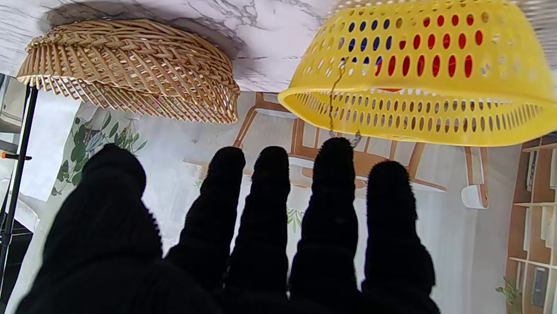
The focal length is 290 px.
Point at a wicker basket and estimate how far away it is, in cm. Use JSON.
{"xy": [134, 66], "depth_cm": 26.4}
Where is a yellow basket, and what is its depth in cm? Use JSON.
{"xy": [430, 69], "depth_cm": 14.7}
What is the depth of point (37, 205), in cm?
114.8
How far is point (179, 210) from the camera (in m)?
0.794
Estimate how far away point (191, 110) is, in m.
0.466
